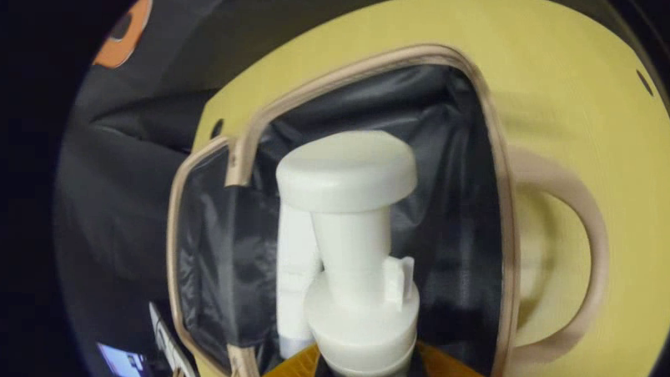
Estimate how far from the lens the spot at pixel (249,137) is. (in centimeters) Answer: About 29.8 centimeters.
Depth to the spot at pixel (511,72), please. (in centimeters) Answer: Its depth is about 24.6 centimeters.
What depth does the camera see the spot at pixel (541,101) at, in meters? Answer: Around 0.226 meters.
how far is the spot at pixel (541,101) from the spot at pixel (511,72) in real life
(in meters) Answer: 0.052 meters
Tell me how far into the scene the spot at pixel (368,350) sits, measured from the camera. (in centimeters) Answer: Roughly 7.5 centimeters from the viewpoint.
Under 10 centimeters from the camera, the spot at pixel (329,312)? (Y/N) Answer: Y
